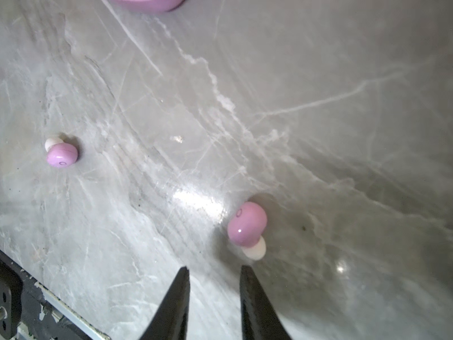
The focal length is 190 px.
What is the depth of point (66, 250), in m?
0.164
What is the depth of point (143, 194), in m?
0.126
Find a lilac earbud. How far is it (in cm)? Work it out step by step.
Location: (62, 157)
Opposite edges: (44, 146), (74, 162)
Size in the image = sqrt((74 - 44)^2 + (162 - 146)^2) = 34 px
Physical size: about 2.5 cm
Distance from the camera = focal length * physical size / size in the image = 190 * 2.5 / 34 = 14.0 cm
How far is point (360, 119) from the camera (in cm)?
8.0
